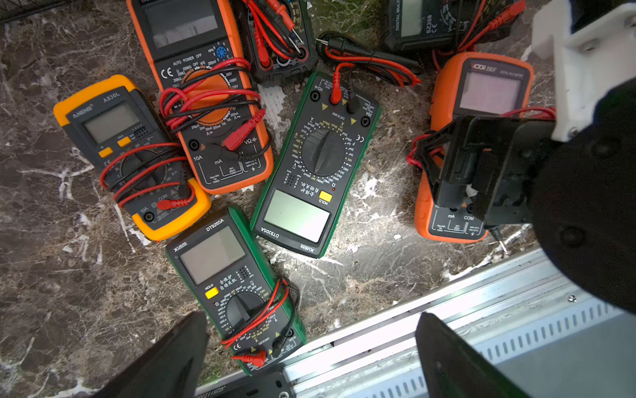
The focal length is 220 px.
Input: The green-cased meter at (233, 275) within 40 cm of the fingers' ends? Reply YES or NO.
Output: YES
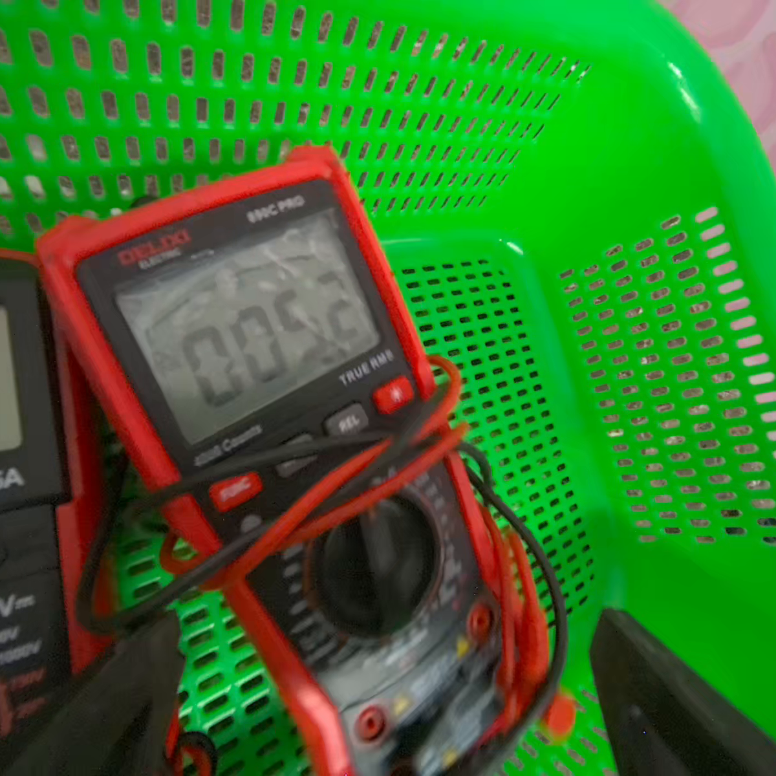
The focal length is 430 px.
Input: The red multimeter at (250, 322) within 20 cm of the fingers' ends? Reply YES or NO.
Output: YES
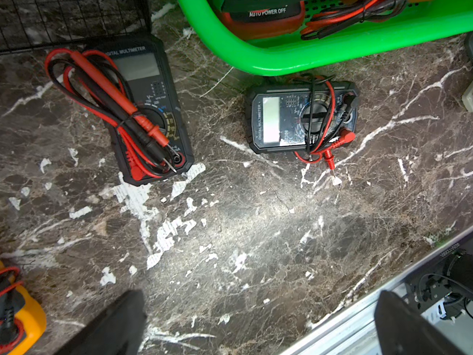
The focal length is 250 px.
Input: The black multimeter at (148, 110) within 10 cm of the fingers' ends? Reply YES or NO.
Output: NO
